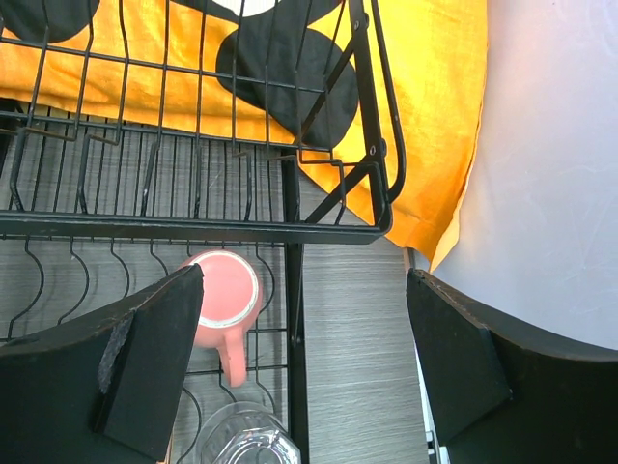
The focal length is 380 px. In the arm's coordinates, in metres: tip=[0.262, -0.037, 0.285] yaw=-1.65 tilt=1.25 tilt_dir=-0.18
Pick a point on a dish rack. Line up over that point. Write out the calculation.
Dish rack: pixel (110, 200)
Spot straight below the gripper: (250, 323)
Error right in the picture ≈ -0.135 m
Error up in the picture ≈ 0.128 m
Picture right, in the arm's axes = (cos(yaw), sin(yaw)) = (cos(-1.65), sin(-1.65)) = (-0.079, -0.997)
Picture up, in the arm's axes = (-sin(yaw), cos(yaw)) = (0.997, -0.079)
Move = error right × picture right + error up × picture up = -0.135 × (-0.079, -0.997) + 0.128 × (0.997, -0.079) = (0.138, 0.124) m
Goal = tip + move = (0.262, -0.037) + (0.138, 0.124) = (0.400, 0.087) m
Length of the move = √(0.138² + 0.124²) = 0.186 m
Lined up before the move (within 0.02 m)? 0.186 ≥ 0.02, so no
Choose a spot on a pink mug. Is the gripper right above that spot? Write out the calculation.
Pink mug: pixel (233, 289)
Spot straight below the gripper: (250, 323)
Error right in the picture ≈ -0.015 m
Error up in the picture ≈ 0.023 m
Picture right, in the arm's axes = (cos(yaw), sin(yaw)) = (cos(-1.65), sin(-1.65)) = (-0.079, -0.997)
Picture up, in the arm's axes = (-sin(yaw), cos(yaw)) = (0.997, -0.079)
Move = error right × picture right + error up × picture up = -0.015 × (-0.079, -0.997) + 0.023 × (0.997, -0.079) = (0.024, 0.013) m
Goal = tip + move = (0.262, -0.037) + (0.024, 0.013) = (0.286, -0.024) m
Length of the move = √(0.024² + 0.013²) = 0.027 m
Lined up (within 0.02 m)? 0.027 ≥ 0.02, so no
